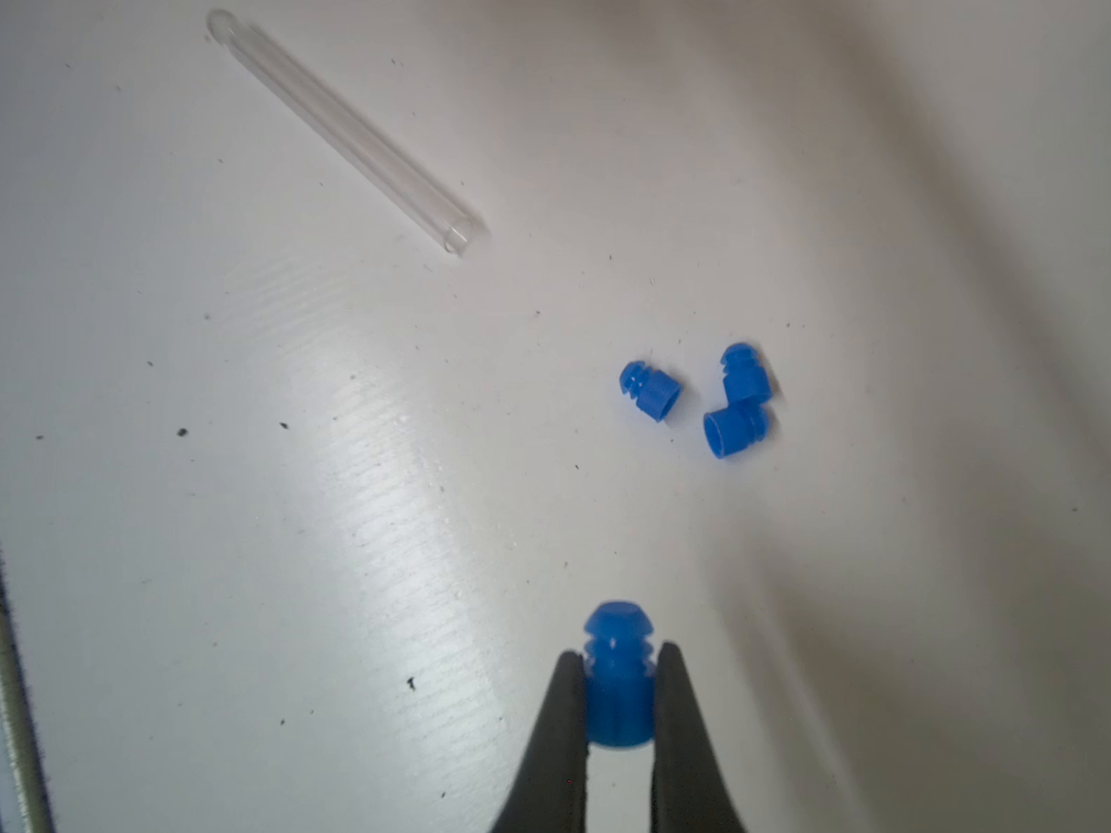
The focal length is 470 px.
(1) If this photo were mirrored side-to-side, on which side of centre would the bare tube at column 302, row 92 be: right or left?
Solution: right
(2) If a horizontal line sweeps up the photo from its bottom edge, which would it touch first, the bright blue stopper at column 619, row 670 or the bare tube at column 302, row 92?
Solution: the bright blue stopper
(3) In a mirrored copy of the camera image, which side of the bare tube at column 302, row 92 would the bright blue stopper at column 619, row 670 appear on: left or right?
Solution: left
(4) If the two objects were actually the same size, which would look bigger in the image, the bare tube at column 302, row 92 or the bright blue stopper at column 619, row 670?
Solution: the bright blue stopper
